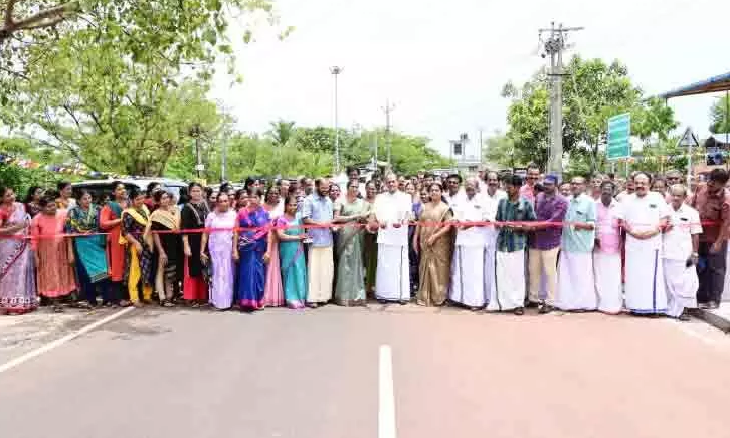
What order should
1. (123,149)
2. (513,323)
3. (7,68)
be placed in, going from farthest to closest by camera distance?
(123,149) → (7,68) → (513,323)

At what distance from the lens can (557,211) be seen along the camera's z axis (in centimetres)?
934

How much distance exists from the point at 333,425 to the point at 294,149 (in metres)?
64.0

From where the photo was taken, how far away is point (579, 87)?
38686 millimetres

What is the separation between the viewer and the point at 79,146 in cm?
3017

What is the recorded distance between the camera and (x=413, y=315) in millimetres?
9059

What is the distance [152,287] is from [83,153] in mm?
22164

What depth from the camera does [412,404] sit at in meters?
5.26

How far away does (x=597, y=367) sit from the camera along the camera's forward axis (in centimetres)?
640

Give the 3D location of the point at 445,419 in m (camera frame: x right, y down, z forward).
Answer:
(0.56, 1.40, 4.93)

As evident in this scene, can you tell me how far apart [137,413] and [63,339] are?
3274 mm

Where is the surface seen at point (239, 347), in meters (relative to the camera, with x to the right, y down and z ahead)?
(-1.28, 1.31, 7.25)

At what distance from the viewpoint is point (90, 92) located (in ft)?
40.1

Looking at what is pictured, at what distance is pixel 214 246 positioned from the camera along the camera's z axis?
989 centimetres

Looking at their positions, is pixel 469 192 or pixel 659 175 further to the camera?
pixel 659 175

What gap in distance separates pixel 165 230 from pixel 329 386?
5.11m

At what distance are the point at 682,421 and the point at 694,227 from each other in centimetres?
481

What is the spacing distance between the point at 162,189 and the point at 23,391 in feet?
16.8

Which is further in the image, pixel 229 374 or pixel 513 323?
pixel 513 323

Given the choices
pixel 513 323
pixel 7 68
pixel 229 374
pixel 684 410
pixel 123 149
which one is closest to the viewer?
pixel 684 410

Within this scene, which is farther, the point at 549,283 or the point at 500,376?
the point at 549,283

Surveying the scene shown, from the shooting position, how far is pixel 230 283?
9.77 metres

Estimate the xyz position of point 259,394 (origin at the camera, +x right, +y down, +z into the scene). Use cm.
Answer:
(-82, 137, 553)
